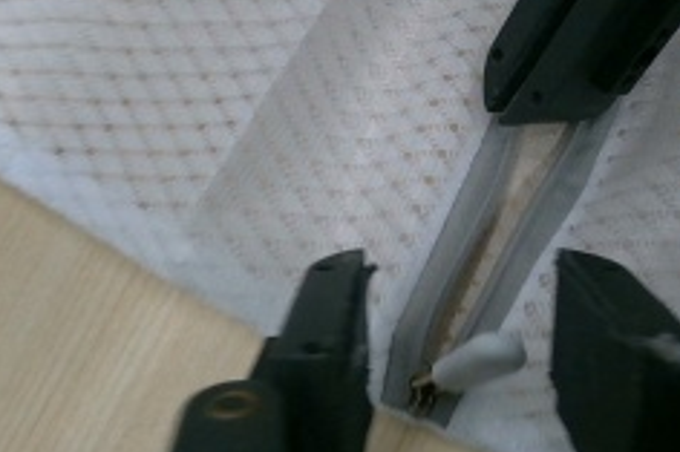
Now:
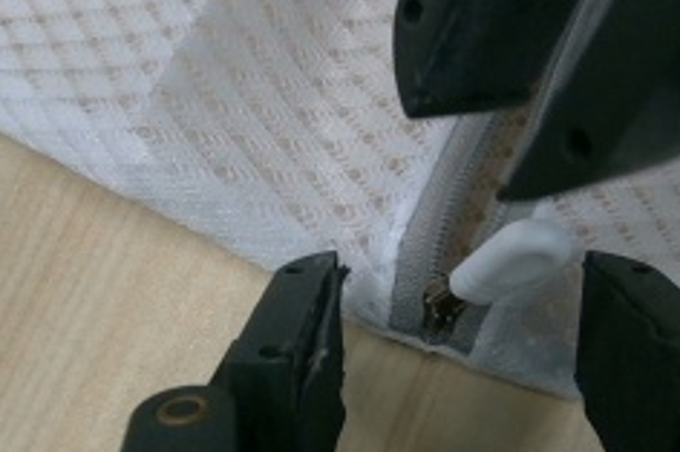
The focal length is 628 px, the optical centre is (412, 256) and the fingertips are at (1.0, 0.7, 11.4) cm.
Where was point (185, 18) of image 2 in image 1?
[228, 139]
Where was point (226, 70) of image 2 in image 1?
[258, 183]
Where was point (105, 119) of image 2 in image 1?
[159, 221]
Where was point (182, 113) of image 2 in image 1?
[222, 220]
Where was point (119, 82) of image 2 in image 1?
[172, 190]
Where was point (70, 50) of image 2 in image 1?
[132, 158]
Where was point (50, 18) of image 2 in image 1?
[116, 128]
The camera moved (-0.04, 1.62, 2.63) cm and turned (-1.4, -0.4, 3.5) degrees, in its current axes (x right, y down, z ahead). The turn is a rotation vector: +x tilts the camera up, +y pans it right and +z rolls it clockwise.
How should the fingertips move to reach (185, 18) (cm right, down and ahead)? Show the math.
In image 1: (228, 139)
Lens distortion: small
Without the rotation = (228, 139) rotated by (1.4, 0.4, -3.5) degrees = (225, 135)
Disparity in y = 135 - 18 = 117 px
Pixels from centre = 135 - 256 = -121 px
Depth = (focal length * move down - pixels from centre * move ahead) / disparity = (628 * 1.62 - (-121) * 2.63) / 117 = (1017.36 - (-318.23)) / 117 = 1335.59 / 117 = 11.4 cm
Right of the camera = (x - centre x) * depth / focal length = (185 - 412) * 11.4 / 628 = -4.1 cm
Down from the camera = (y - centre y) * depth / focal length = (18 - 256) * 11.4 / 628 = -4.3 cm
Offset = (right, down, depth) - fingertips = (-4.1, -4.3, 11.4) - (1.0, 0.7, 11.4) = (-5.1, -5.0, 0.0) cm
Between the fingers? no
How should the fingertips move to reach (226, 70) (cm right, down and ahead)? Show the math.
In image 1: (258, 183)
Lens distortion: small
Without the rotation = (258, 183) rotated by (1.4, 0.4, -3.5) degrees = (258, 177)
Disparity in y = 177 - 70 = 107 px
Pixels from centre = 177 - 256 = -79 px
Depth = (focal length * move down - pixels from centre * move ahead) / disparity = (628 * 1.62 - (-79) * 2.63) / 107 = (1017.36 - (-207.77)) / 107 = 1225.13 / 107 = 11.4 cm
Right of the camera = (x - centre x) * depth / focal length = (226 - 412) * 11.4 / 628 = -3.4 cm
Down from the camera = (y - centre y) * depth / focal length = (70 - 256) * 11.4 / 628 = -3.4 cm
Offset = (right, down, depth) - fingertips = (-3.4, -3.4, 11.4) - (1.0, 0.7, 11.4) = (-4.4, -4.1, 0.0) cm
Between the fingers? no
